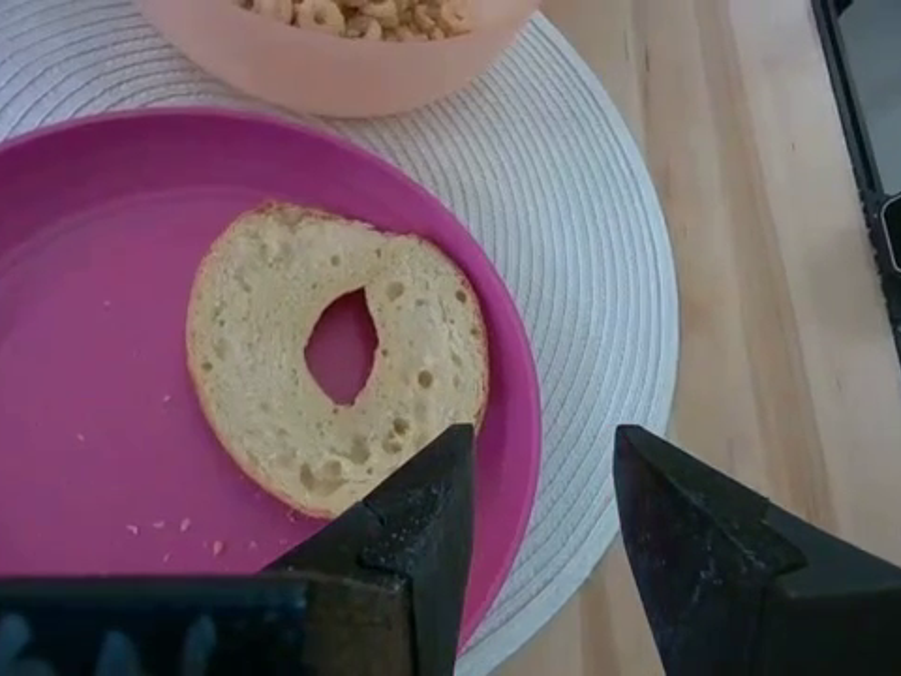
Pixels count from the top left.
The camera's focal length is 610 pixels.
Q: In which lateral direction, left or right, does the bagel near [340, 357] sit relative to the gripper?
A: Left.
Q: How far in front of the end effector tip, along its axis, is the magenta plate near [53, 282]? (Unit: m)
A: 0.082 metres.
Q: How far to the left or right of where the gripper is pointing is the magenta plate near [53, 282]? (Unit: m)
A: Left: 0.144 metres.
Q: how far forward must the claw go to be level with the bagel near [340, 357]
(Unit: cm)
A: 8.8 centimetres.
